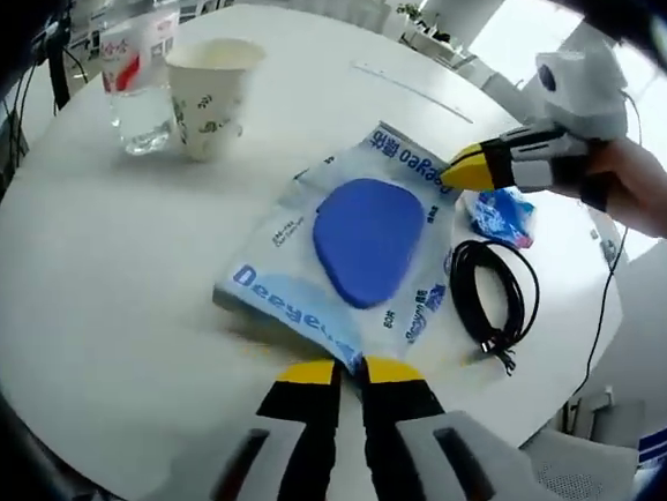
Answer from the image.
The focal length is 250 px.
The camera's distance to the surface at column 264, row 230 comes out to 15.0 centimetres.
Judging by eye, the surface at column 502, row 225 is 24.9 centimetres from the camera.
Of the surface at column 226, row 345 and the surface at column 180, row 188, the shallower in depth is the surface at column 226, row 345.
Seen from the camera, of the surface at column 189, row 278 and the surface at column 379, row 118 the further one is the surface at column 379, row 118.
